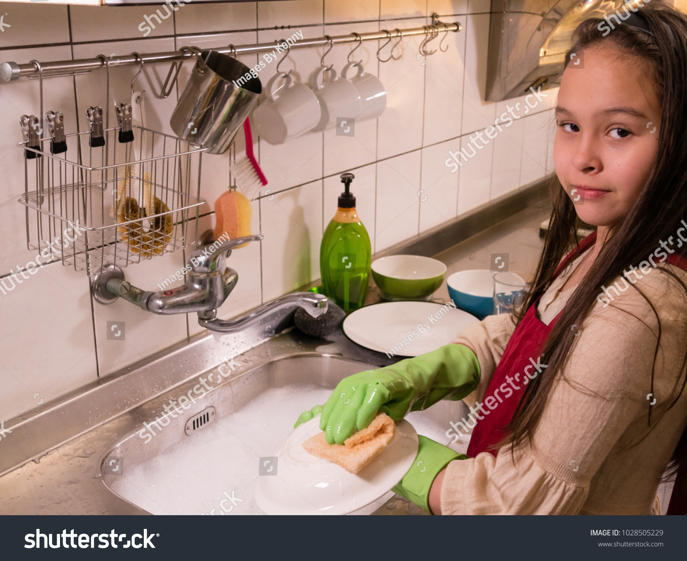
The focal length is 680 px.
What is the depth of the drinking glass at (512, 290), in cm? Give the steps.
Edges: (508, 271), (508, 312)
Physical size ~ 8.4 cm
Apparent size = 312 - 271 = 41 px
Distance = focal length * physical size / apparent size = 680 * 8.4 / 41 = 139.3 cm
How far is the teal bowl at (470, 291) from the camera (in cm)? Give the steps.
Edges: (481, 269), (481, 319)
Physical size ~ 11.5 cm
Apparent size = 319 - 269 = 50 px
Distance = focal length * physical size / apparent size = 680 * 11.5 / 50 = 156.4 cm
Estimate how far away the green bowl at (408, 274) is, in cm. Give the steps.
Edges: (371, 270), (446, 270)
Physical size ~ 17.3 cm
Apparent size = 446 - 371 = 75 px
Distance = focal length * physical size / apparent size = 680 * 17.3 / 75 = 156.9 cm
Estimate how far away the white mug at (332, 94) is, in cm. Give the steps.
Edges: (331, 65), (331, 128)
Physical size ~ 12.2 cm
Apparent size = 128 - 65 = 63 px
Distance = focal length * physical size / apparent size = 680 * 12.2 / 63 = 131.7 cm
